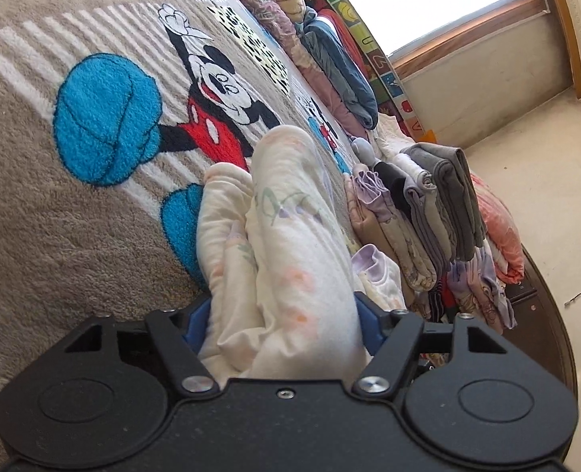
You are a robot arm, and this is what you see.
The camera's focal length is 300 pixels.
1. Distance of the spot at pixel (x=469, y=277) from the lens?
Roughly 21.7 in.
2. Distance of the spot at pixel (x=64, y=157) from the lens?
Roughly 4.1 in.
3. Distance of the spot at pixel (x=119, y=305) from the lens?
Roughly 4.1 in.
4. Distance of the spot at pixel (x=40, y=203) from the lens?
Roughly 3.4 in.
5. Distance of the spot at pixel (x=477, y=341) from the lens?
Roughly 3.1 in.
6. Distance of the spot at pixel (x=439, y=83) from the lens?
Roughly 59.9 in.
